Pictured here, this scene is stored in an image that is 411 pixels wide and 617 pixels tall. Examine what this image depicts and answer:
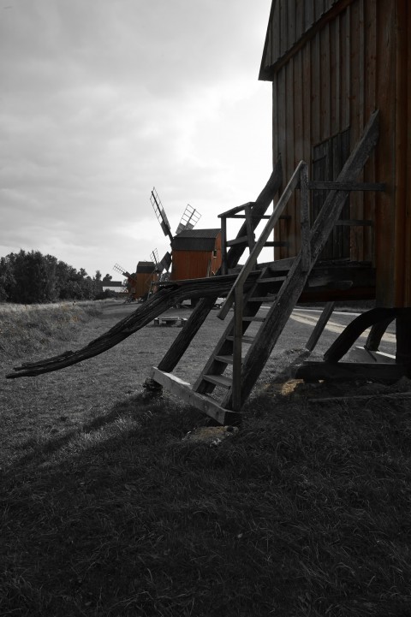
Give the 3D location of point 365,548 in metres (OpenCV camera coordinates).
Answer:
(1.10, 1.66, 3.37)

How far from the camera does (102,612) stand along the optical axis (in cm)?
282

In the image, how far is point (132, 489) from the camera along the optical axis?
4.29m

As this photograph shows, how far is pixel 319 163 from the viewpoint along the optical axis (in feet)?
28.4

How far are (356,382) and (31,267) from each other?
6740cm

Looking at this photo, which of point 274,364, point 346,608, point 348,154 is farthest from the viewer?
point 274,364

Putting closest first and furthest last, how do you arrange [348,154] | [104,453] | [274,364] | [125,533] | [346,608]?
[346,608]
[125,533]
[104,453]
[348,154]
[274,364]

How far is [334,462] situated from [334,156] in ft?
17.9

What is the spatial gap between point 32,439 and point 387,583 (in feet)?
14.8

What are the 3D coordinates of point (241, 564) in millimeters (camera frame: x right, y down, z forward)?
(240, 1685, 3223)

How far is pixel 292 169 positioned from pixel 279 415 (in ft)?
17.4

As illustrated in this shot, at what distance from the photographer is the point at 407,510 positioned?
3.79 meters

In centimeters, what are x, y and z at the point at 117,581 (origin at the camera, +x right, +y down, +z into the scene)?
(-55, 172, 308)

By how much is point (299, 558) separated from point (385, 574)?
0.55 meters

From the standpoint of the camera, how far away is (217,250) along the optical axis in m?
43.4

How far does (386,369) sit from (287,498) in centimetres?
451

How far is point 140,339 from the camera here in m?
19.1

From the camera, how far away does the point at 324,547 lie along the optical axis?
3328mm

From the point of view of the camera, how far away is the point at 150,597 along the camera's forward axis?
2906mm

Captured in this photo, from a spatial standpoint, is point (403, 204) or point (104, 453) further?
point (403, 204)

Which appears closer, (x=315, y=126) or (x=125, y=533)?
(x=125, y=533)

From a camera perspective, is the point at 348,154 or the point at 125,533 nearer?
the point at 125,533

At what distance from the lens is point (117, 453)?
5223 mm
